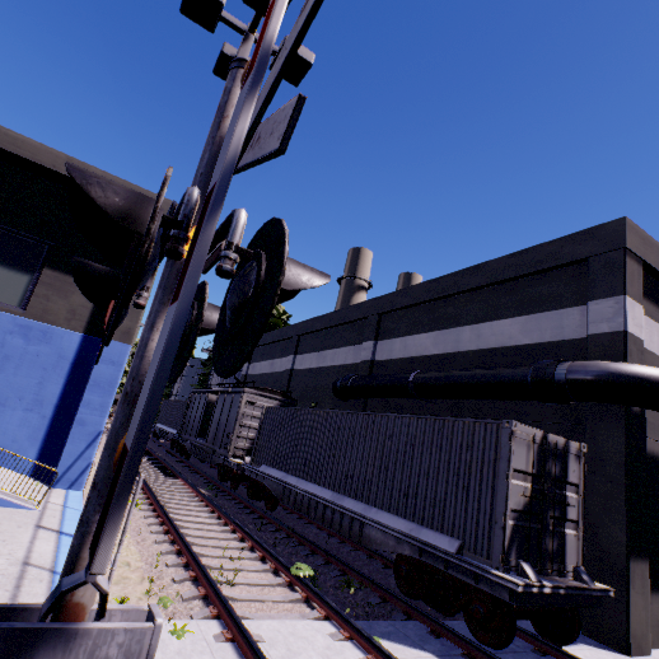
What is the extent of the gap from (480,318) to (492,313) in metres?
0.55

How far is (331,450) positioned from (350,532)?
2628mm

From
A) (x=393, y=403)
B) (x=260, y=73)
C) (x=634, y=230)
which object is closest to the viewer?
(x=260, y=73)

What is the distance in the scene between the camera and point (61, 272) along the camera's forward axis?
13920 mm

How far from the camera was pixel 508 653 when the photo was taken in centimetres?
789

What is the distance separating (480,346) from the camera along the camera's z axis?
15399 millimetres

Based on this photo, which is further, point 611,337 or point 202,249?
point 611,337

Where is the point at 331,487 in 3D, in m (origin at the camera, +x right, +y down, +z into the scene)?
(0.02, 4.78, 12.38)

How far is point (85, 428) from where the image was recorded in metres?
13.3

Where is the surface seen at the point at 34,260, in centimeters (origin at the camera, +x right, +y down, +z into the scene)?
(-1033, -242, 1365)

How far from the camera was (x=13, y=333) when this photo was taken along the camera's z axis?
13.0 metres

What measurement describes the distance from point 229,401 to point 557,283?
52.5 ft

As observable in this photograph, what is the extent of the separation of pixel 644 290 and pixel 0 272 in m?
20.5

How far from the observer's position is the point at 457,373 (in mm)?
14012

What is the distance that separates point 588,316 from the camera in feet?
40.1

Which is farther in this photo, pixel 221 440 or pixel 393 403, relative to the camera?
pixel 221 440

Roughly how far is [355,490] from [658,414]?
8.84 m

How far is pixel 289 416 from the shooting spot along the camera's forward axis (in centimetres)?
1604

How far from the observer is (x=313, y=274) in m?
1.82

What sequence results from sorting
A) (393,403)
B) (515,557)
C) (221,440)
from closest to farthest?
(515,557), (393,403), (221,440)

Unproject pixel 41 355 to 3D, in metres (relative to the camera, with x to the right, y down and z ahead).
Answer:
(-9.80, 0.89, 13.29)

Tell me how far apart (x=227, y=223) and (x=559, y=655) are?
10.4 meters

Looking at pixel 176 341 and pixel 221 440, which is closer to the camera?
pixel 176 341
